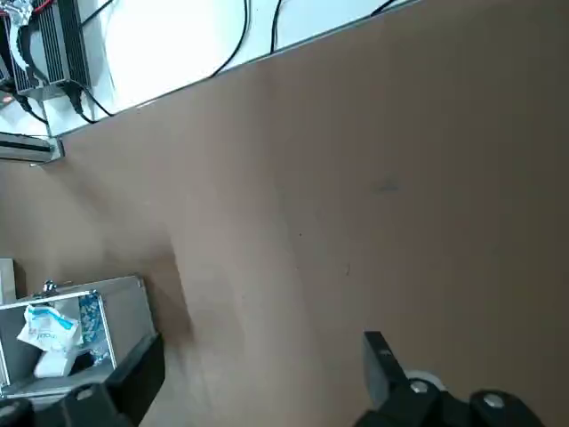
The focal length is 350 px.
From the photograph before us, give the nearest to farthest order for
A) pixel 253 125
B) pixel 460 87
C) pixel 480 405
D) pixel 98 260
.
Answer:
1. pixel 480 405
2. pixel 460 87
3. pixel 253 125
4. pixel 98 260

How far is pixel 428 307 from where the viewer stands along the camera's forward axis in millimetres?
543

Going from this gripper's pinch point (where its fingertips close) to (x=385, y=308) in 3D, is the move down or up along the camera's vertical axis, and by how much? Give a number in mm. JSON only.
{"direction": "down", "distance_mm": 97}

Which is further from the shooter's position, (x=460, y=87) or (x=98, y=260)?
(x=98, y=260)

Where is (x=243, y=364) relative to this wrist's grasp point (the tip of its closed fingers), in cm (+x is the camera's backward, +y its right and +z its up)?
(-46.7, -6.9, -21.6)

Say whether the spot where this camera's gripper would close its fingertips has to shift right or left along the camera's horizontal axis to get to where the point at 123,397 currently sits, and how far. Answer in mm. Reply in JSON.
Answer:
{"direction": "left", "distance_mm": 42}

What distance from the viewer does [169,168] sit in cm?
62.8

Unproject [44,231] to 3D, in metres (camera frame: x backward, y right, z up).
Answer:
(-0.703, -0.498, -0.034)

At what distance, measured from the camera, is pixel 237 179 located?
0.600m

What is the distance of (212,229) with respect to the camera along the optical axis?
0.617m

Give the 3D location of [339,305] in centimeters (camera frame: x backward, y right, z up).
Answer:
(-57.5, 8.9, -15.1)

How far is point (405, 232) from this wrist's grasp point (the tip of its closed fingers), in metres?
0.437

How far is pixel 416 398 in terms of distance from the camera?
0.091 meters

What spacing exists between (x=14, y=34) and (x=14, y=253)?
1.411 feet

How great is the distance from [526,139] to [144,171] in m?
0.631

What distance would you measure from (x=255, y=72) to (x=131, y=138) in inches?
10.44

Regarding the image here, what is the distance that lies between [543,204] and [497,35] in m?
0.255

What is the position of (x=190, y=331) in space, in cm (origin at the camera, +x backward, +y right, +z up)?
(-64.2, -17.8, -21.8)

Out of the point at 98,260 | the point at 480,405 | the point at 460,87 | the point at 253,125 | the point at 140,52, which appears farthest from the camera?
the point at 98,260

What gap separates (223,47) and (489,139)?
45.2cm

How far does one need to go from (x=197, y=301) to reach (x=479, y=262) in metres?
0.479

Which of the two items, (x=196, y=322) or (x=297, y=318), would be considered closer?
(x=297, y=318)

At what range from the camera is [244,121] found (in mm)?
589

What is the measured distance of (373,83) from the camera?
0.538 metres

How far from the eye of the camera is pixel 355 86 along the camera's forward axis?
21.45 inches

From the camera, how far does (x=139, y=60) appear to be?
627mm
